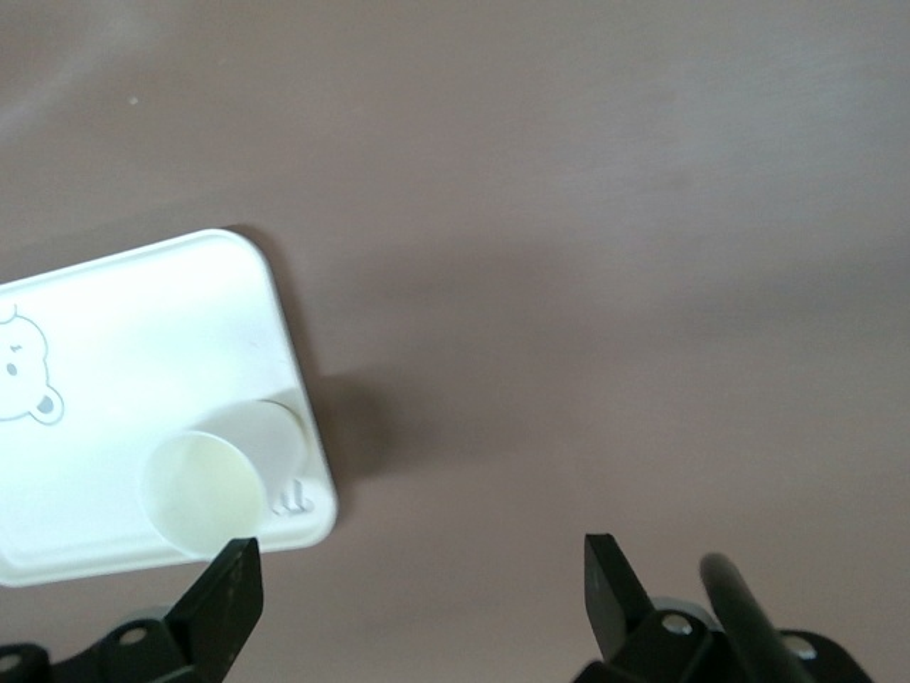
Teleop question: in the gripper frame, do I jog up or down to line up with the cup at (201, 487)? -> down
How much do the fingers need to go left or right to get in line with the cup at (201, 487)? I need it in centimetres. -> left by 15.1
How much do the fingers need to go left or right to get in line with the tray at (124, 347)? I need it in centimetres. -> left by 21.2
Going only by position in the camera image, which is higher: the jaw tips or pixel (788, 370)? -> pixel (788, 370)
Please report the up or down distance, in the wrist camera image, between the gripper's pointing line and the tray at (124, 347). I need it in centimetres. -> up by 3.3
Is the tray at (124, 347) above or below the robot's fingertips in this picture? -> above
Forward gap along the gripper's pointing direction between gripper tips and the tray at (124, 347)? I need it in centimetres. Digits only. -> 21.1
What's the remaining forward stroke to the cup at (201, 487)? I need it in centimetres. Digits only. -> 18.1
